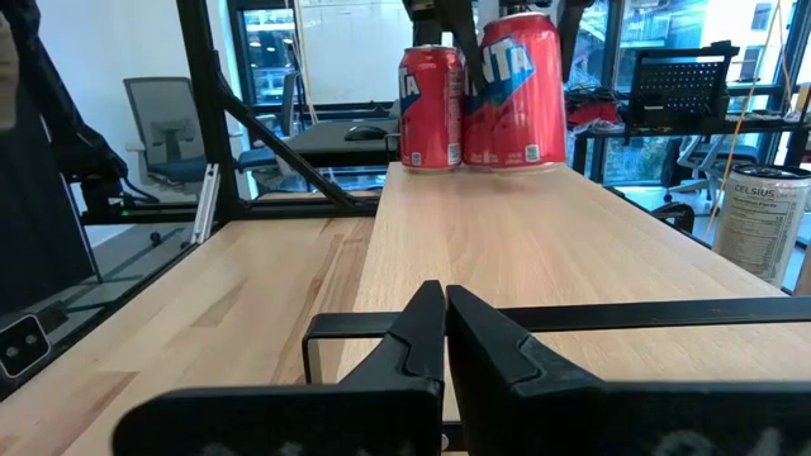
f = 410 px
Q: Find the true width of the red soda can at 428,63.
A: About 5.6 centimeters across.
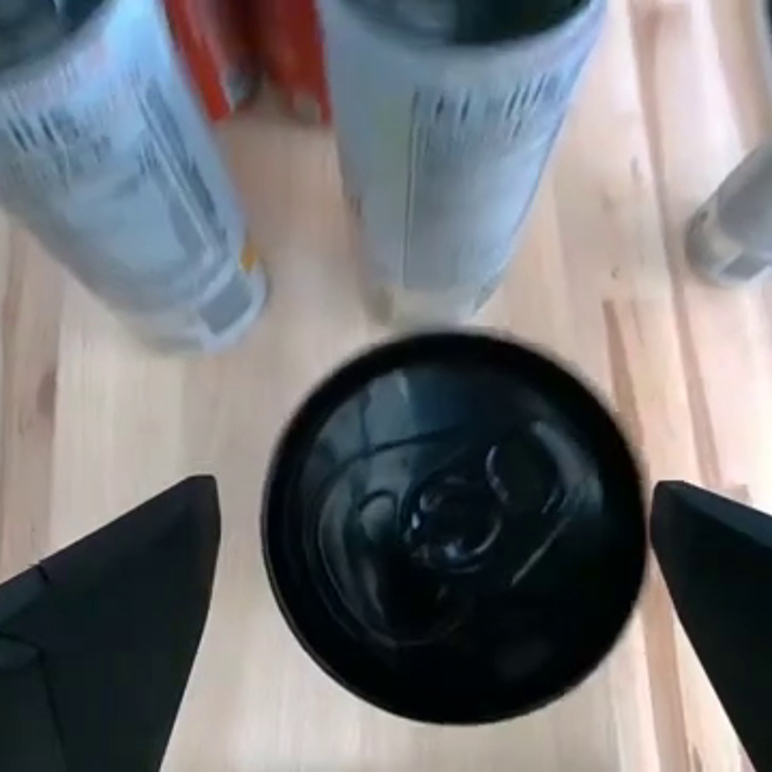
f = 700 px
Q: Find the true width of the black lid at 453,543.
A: About 5.5 centimeters across.
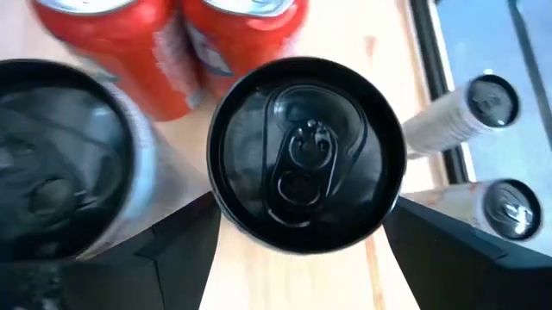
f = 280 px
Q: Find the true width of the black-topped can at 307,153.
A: About 6.6 centimeters across.
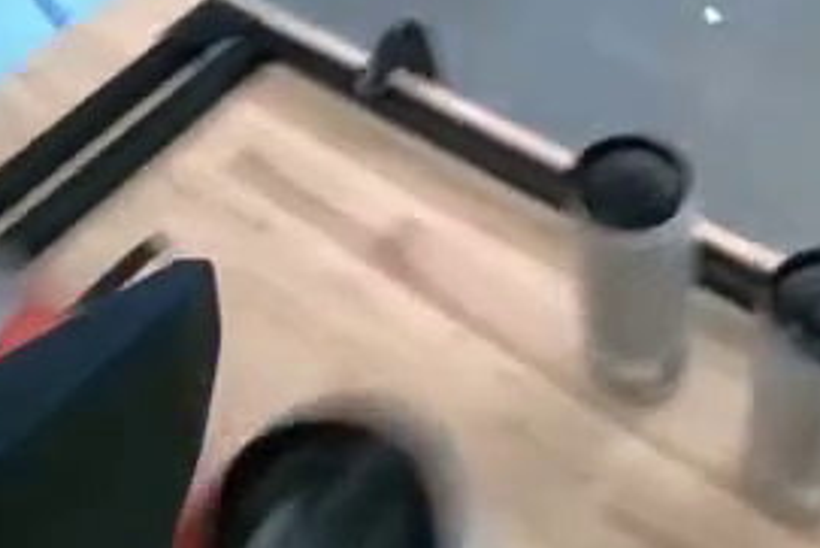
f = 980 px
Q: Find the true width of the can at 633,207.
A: About 5.3 centimeters across.
